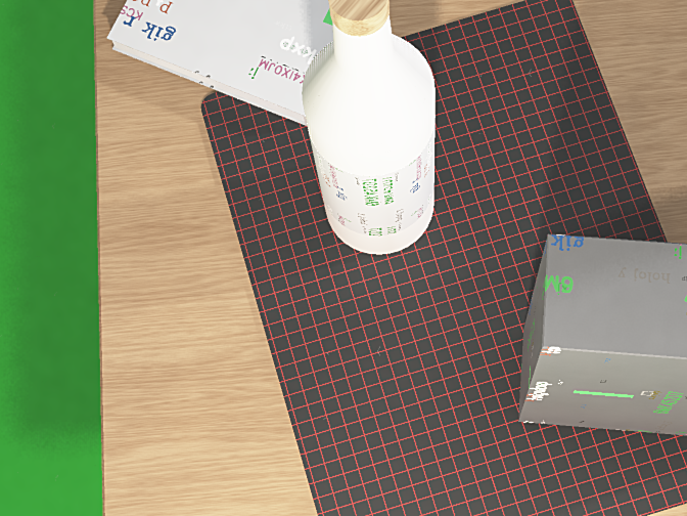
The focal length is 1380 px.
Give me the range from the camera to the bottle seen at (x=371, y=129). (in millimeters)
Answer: The camera sees the bottle seen at (x=371, y=129) at a depth of 761 millimeters.
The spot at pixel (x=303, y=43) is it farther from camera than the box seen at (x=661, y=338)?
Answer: yes
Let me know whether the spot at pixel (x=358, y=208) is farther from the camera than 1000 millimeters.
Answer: no
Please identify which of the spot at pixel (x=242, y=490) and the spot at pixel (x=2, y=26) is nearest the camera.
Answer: Between the spot at pixel (x=2, y=26) and the spot at pixel (x=242, y=490), the nearer to the camera turns out to be the spot at pixel (x=242, y=490).
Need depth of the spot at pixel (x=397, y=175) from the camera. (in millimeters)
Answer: The range from the camera to the spot at pixel (x=397, y=175) is 816 millimeters.
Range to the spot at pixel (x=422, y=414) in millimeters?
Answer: Measured from the camera, the spot at pixel (x=422, y=414) is 916 millimeters away.
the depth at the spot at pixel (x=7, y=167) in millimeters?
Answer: Measured from the camera, the spot at pixel (x=7, y=167) is 1734 millimeters away.
